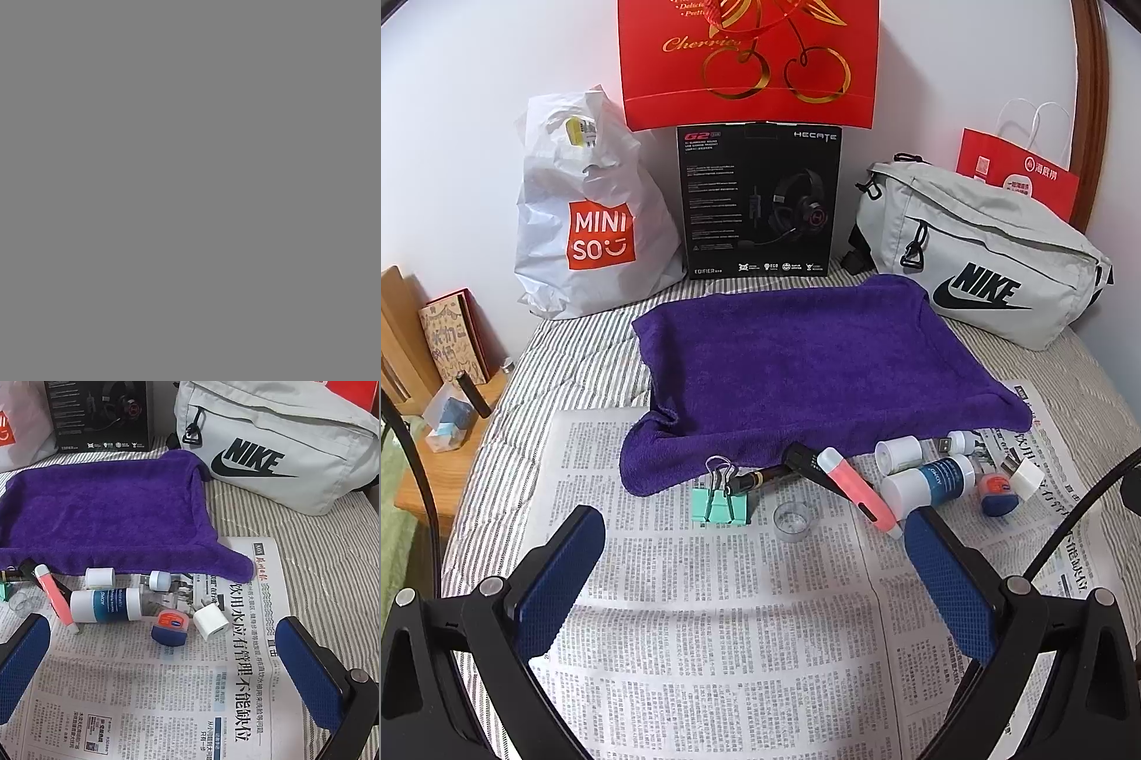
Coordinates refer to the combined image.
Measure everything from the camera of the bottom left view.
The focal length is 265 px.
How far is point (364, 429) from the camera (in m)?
0.278
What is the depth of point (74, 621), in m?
0.270
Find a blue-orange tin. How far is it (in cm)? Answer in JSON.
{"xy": [170, 627], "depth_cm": 25.8}
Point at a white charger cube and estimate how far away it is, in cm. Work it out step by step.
Pixel: (211, 621)
Opposite edges: (196, 628), (223, 614)
Size in pixels = sqrt((223 - 196)^2 + (628 - 614)^2) = 30 px
Real size ≈ 3.1 cm
Depth = focal length * real size / size in pixels = 265 * 3.1 / 30 = 27.4 cm
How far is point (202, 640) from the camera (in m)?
0.263
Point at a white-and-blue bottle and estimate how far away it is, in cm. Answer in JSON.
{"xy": [106, 605], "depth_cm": 26.1}
